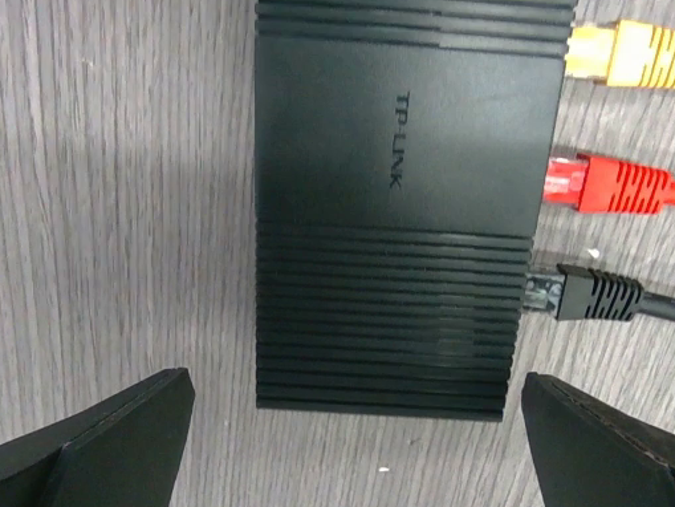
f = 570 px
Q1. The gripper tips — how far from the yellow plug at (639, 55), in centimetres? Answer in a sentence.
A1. Right now, the yellow plug at (639, 55) is 10.1 centimetres from the gripper tips.

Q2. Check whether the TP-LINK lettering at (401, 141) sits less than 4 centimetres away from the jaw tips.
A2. No

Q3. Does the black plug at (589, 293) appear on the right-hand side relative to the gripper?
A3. Yes

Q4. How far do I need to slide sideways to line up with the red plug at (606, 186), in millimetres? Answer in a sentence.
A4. Laterally, the red plug at (606, 186) lies away from the gripper tips by 61 millimetres to the right.

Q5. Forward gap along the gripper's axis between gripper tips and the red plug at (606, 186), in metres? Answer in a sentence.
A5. The red plug at (606, 186) lies ahead of the gripper tips, along the gripper axis, by 0.029 metres.

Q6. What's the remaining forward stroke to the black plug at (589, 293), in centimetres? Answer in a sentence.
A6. Measured along the approach axis, the fingertips are short of the black plug at (589, 293) by 1.5 centimetres.

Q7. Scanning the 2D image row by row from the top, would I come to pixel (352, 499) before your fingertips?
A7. No.

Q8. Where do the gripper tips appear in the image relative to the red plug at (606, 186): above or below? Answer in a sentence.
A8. The gripper tips appear below the red plug at (606, 186) in the image.

